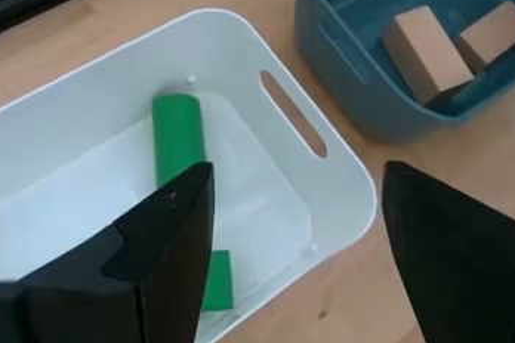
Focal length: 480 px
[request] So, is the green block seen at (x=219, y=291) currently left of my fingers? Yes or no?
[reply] yes
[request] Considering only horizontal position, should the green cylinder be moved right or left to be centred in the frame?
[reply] right
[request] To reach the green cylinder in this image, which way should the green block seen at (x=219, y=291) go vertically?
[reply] up
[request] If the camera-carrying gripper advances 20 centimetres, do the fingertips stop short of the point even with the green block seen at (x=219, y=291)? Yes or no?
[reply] no
